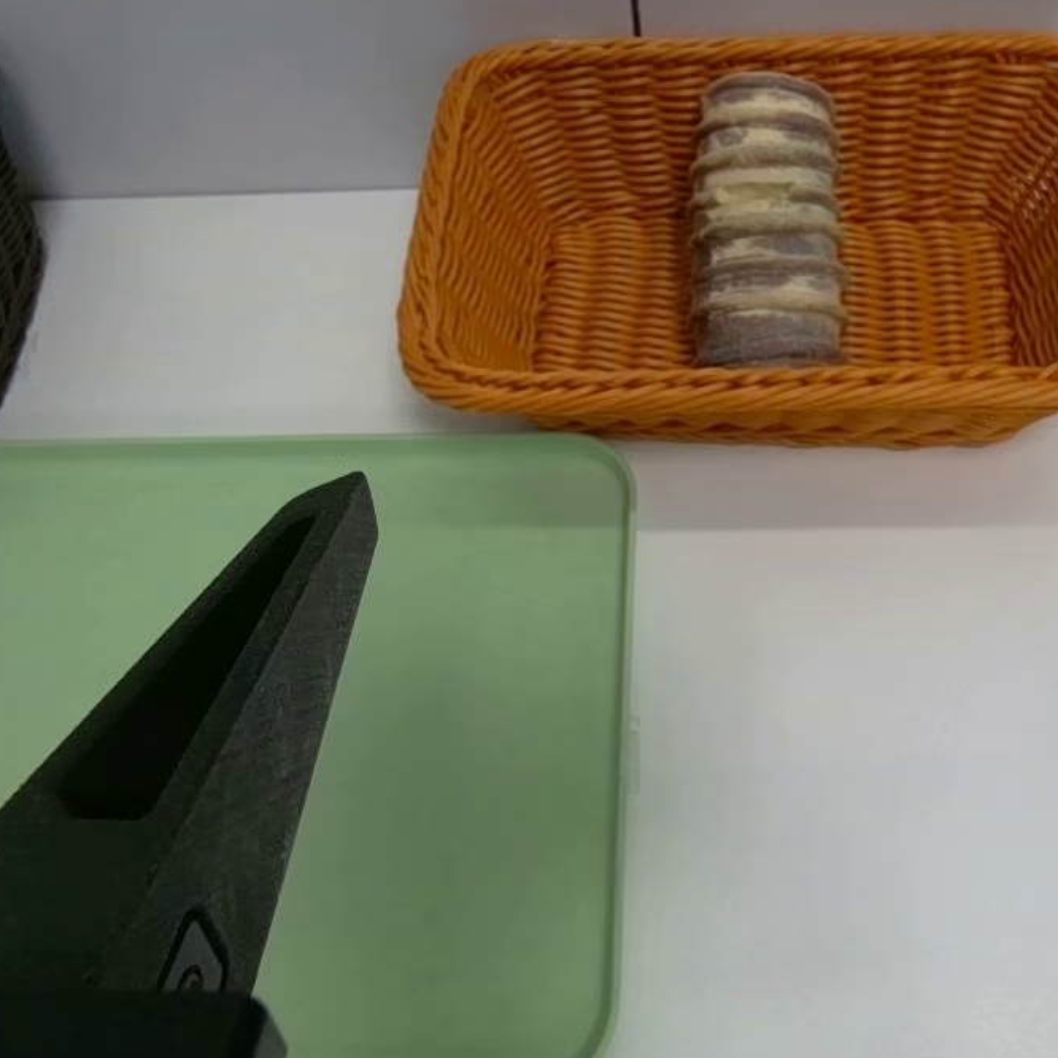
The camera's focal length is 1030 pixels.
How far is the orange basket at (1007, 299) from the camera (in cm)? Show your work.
Physical span ~ 18.2 cm
Edges: (787, 38), (787, 442)
Apparent span = 442 - 38 = 404 px
Distance = focal length * physical span / apparent span = 1030 * 18.2 / 404 = 46.4 cm
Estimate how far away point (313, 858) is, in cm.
39.3
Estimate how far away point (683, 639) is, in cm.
42.9
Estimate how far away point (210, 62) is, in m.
0.49
